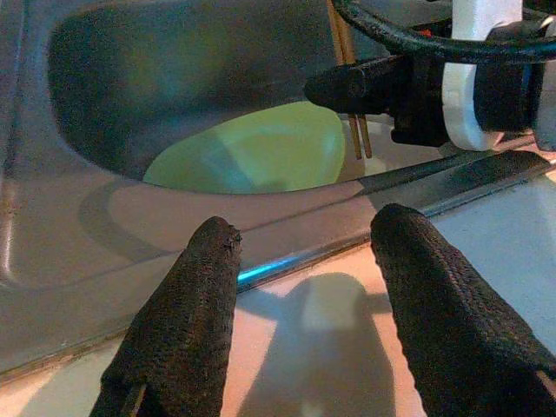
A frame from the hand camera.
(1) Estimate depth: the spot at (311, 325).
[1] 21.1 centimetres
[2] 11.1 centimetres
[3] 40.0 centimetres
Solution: [2]
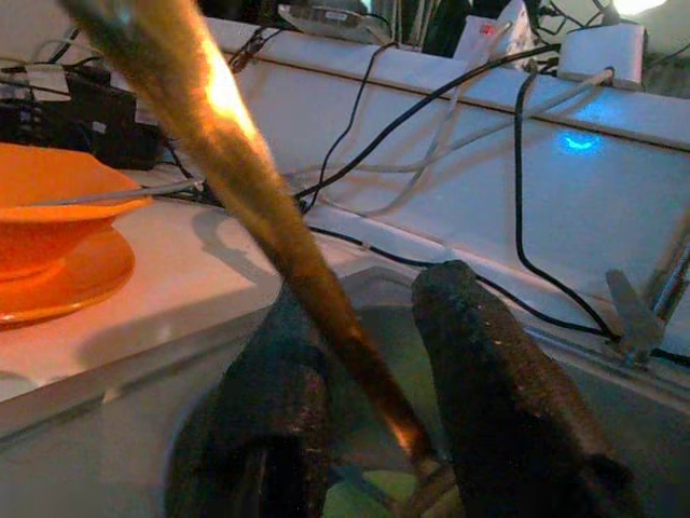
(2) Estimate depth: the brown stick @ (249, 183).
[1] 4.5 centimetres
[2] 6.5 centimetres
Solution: [2]
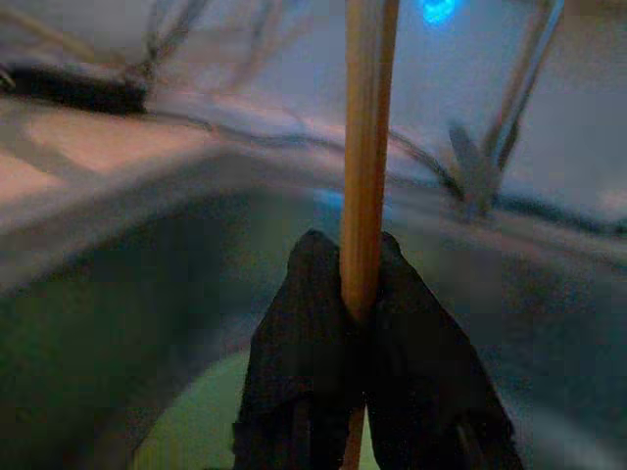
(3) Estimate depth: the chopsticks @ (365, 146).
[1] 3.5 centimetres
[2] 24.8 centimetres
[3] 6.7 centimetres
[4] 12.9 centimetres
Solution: [3]
